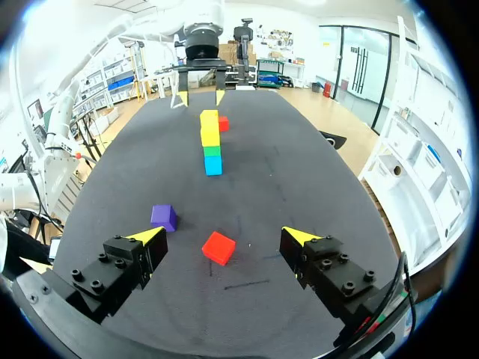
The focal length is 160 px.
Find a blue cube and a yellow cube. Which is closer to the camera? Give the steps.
Blue cube: at (213, 167), depth ≈ 29.1 cm
Yellow cube: at (210, 134), depth ≈ 25.4 cm
Compare the depths: 25.4 < 29.1
Answer: yellow cube
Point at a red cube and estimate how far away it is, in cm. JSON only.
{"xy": [218, 248], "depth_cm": 17.2}
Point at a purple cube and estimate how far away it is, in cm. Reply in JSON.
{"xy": [163, 216], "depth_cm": 20.2}
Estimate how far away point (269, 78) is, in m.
3.464
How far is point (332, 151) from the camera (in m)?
0.354
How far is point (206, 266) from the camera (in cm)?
18.1
